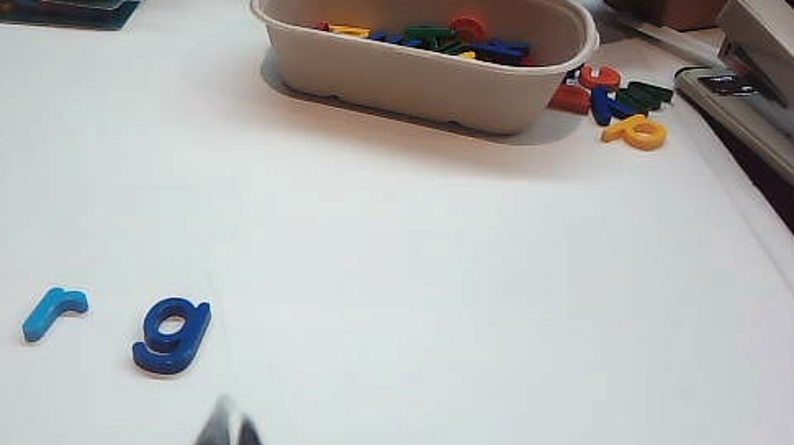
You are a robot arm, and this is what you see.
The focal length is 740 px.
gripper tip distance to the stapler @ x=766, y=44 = 15.5 inches
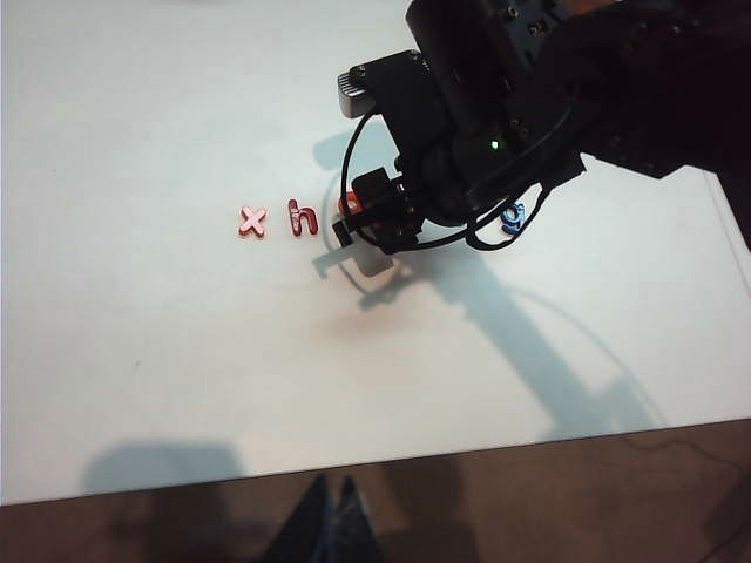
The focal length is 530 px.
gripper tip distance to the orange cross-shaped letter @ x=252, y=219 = 14.2 inches
